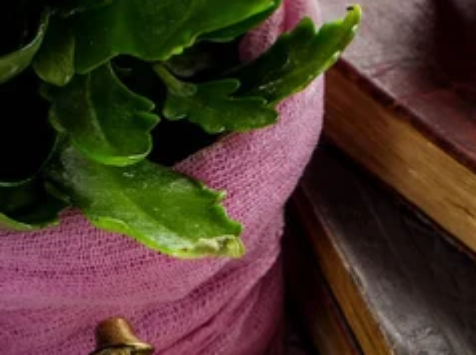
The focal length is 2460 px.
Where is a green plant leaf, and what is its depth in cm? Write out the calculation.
Location: (260, 79)
Opposite edges: (167, 117), (356, 29)
Apparent span = sqrt((356 - 167)^2 + (117 - 29)^2) = 208 px
Actual span ≈ 5.1 cm
Distance from the camera = focal length * actual span / apparent span = 2460 * 5.1 / 208 = 60.3 cm
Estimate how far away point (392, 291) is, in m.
0.68
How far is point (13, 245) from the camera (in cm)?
57.9
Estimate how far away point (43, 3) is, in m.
0.56
